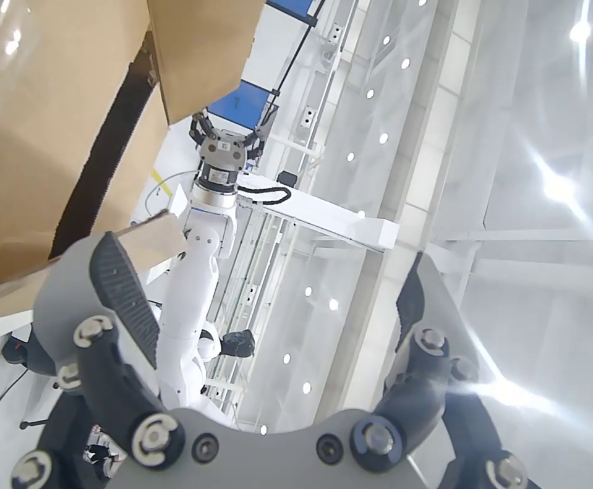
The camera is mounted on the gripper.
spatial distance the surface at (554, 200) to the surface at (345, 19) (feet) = 16.1
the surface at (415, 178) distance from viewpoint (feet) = 17.4
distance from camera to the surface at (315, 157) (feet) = 20.8
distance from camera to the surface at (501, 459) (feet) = 0.2
